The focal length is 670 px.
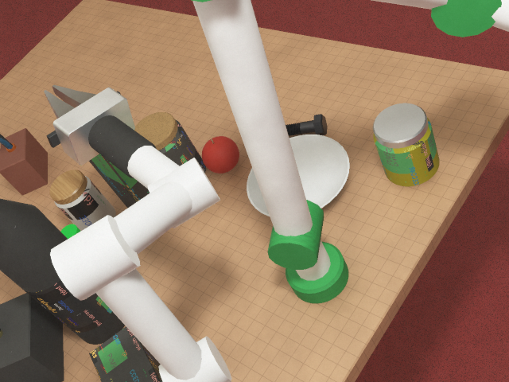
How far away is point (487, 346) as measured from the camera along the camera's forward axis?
1.48 m

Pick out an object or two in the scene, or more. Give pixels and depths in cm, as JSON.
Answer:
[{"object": "jar", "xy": [406, 144], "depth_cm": 89.4}]

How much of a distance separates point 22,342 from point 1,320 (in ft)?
0.22

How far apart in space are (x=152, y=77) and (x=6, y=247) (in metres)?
0.64

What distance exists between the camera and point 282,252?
0.82 meters

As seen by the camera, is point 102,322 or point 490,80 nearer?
point 102,322

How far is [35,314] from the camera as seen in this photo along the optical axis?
0.97 metres

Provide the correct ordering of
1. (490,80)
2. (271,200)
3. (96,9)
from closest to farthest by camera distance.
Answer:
(271,200) < (490,80) < (96,9)

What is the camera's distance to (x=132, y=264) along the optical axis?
56.1cm

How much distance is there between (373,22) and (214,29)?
6.111ft

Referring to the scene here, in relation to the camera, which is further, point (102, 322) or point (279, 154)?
point (102, 322)

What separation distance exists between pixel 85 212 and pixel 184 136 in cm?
20.3

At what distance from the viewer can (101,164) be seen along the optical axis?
1.02m

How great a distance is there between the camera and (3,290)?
1.13 m

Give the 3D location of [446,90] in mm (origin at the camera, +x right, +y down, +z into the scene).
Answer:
(304, -159, 1054)

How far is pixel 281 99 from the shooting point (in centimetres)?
118.1

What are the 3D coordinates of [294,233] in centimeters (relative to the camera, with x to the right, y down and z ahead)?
(4.8, 5.1, 80.0)

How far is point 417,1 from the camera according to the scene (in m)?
0.60
